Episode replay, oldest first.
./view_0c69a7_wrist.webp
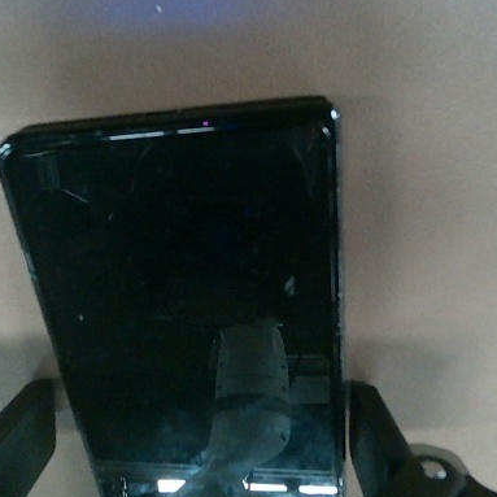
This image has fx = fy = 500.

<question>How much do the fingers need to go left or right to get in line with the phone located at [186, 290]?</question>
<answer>left by 0.2 cm</answer>
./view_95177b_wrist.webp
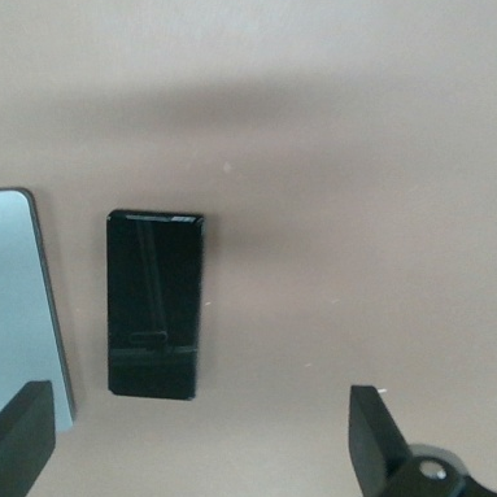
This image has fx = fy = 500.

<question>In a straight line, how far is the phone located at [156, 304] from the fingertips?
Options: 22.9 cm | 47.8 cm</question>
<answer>22.9 cm</answer>
